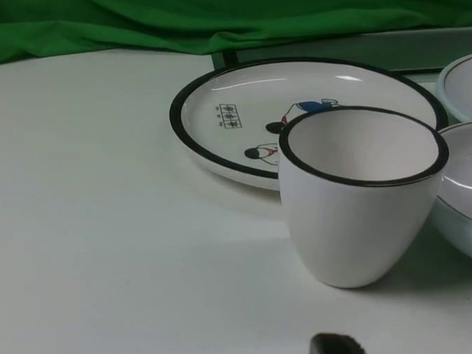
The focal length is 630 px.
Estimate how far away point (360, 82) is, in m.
0.489
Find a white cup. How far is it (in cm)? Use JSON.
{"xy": [363, 159], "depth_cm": 32.8}
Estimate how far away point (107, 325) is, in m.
0.308
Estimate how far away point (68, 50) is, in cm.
59.6
